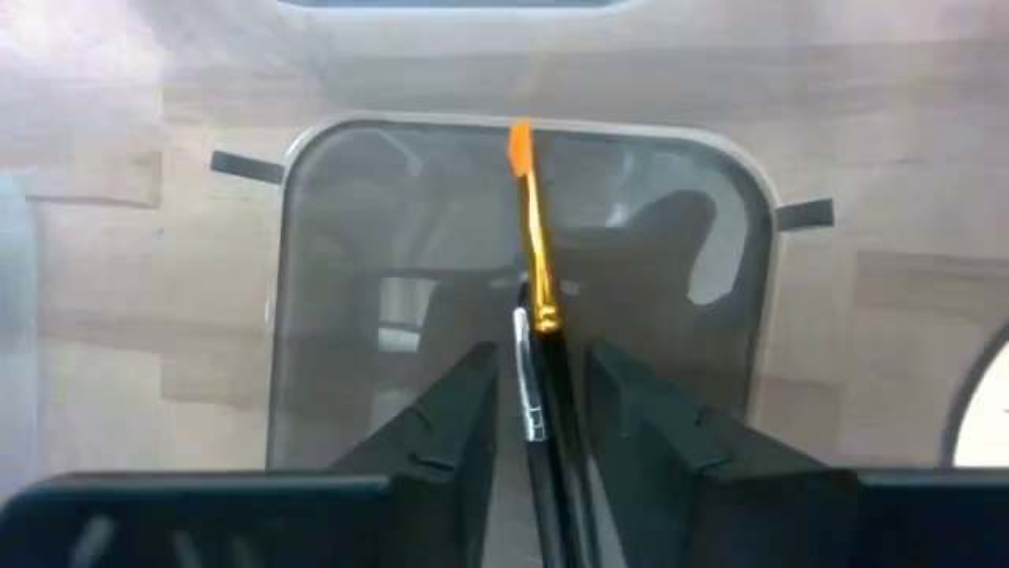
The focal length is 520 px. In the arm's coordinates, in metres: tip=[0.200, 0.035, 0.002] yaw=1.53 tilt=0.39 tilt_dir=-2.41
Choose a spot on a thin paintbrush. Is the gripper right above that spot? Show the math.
Thin paintbrush: at (528, 237)
Going straight down, the gripper lands at: (563, 356)
Offset right in the picture ≈ -0.008 m
Offset up in the picture ≈ 0.028 m
Picture right, in the arm's axes = (cos(yaw), sin(yaw)) = (cos(1.53), sin(1.53)) = (0.041, 0.999)
Picture up, in the arm's axes = (-sin(yaw), cos(yaw)) = (-0.999, 0.041)
Move = offset right * picture right + offset up * picture up = -0.008 * (0.041, 0.999) + 0.028 * (-0.999, 0.041) = (-0.028, -0.007) m
Target = tip + move = (0.200, 0.035) + (-0.028, -0.007) = (0.172, 0.028) m
Length of the move = sqrt((-0.028)^2 + (-0.007)^2) = 0.029 m
Lined up (within 0.02 m)? 0.029 >= 0.02, so no
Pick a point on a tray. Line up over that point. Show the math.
Tray: at (363, 316)
Going straight down, the gripper lands at: (563, 356)
Offset right in the picture ≈ -0.053 m
Offset up in the picture ≈ 0.007 m
Picture right, in the arm's axes = (cos(yaw), sin(yaw)) = (cos(1.53), sin(1.53)) = (0.041, 0.999)
Picture up, in the arm's axes = (-sin(yaw), cos(yaw)) = (-0.999, 0.041)
Move = offset right * picture right + offset up * picture up = -0.053 * (0.041, 0.999) + 0.007 * (-0.999, 0.041) = (-0.009, -0.053) m
Target = tip + move = (0.200, 0.035) + (-0.009, -0.053) = (0.191, -0.018) m
Length of the move = sqrt((-0.009)^2 + (-0.053)^2) = 0.054 m
Lined up before moving (within 0.02 m)? 0.054 >= 0.02, so no
